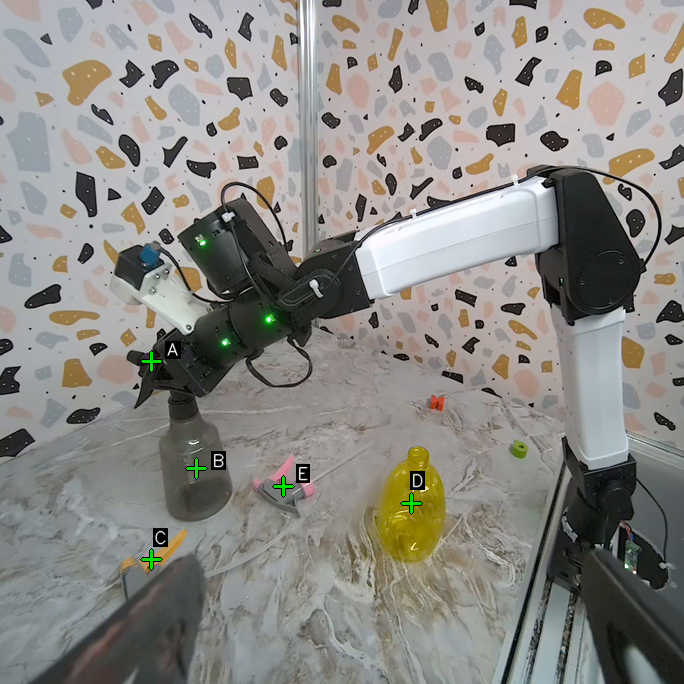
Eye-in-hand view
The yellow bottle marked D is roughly 8.5 cm across.
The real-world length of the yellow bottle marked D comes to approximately 13.0 cm.
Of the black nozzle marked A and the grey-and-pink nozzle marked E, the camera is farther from the grey-and-pink nozzle.
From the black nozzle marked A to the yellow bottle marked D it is 33.1 cm.
